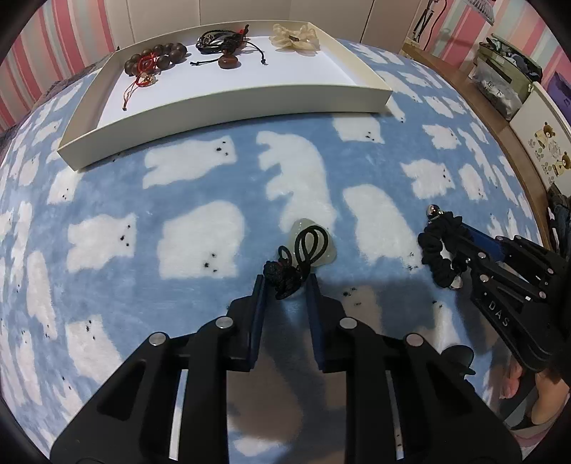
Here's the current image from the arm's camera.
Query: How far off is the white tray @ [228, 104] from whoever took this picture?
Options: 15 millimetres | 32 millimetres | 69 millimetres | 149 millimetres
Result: 149 millimetres
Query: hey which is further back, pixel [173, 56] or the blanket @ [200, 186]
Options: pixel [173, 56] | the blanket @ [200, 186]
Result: pixel [173, 56]
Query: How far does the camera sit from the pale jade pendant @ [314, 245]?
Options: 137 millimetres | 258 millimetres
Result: 137 millimetres
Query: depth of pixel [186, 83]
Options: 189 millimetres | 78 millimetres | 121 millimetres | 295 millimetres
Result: 189 millimetres
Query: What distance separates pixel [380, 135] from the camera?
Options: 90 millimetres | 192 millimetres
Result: 192 millimetres
